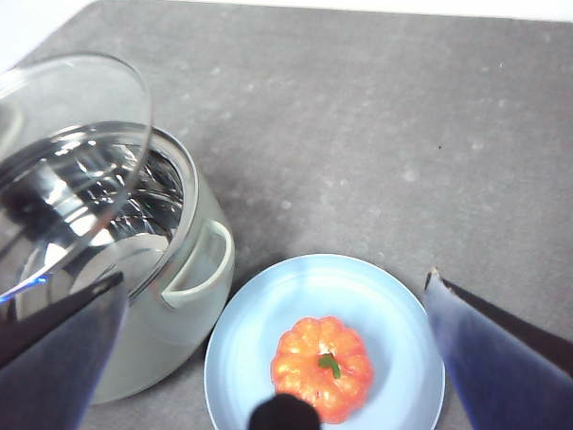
Q: Which of the blue plate near 347,288 and the orange pumpkin near 321,364 has the smaller distance to the fingertips?
A: The orange pumpkin.
